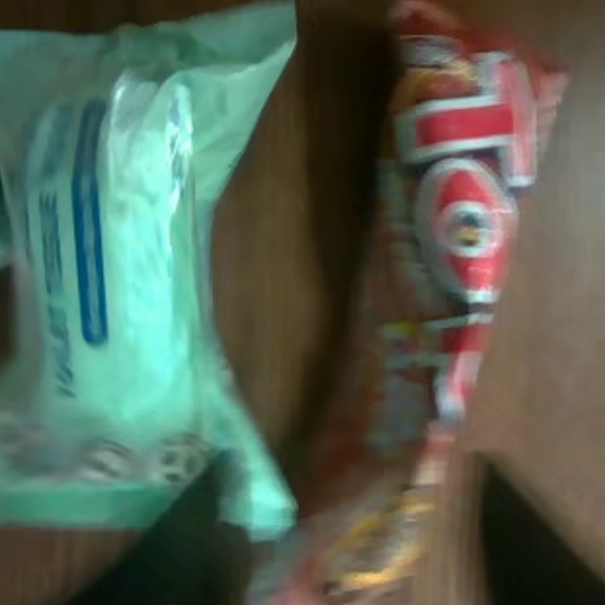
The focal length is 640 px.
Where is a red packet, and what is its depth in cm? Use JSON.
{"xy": [477, 96], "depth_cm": 13.6}
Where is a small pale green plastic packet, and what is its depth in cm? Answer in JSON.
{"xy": [112, 114], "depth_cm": 12.1}
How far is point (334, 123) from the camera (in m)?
0.179
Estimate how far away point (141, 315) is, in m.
0.127
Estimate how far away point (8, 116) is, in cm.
13.4
